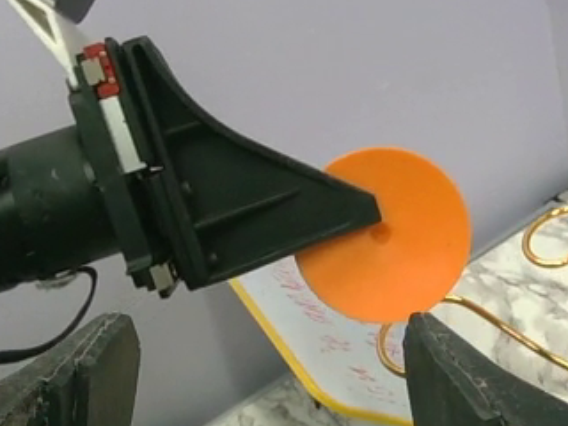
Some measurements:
The z-distance from the camera to the point at column 331, row 38 is 29.9 in.
Of the two, the point at column 158, row 268 and the point at column 469, row 384, the one nearest the camera is the point at column 469, row 384.
The point at column 327, row 247 lies at a distance from the point at column 341, row 327 of about 14.3 in.
The z-distance from the camera to the point at column 341, row 327 is 25.4 in.
Between the point at column 109, row 110 and the point at column 552, row 203, the more distant from the lens is the point at column 552, row 203.
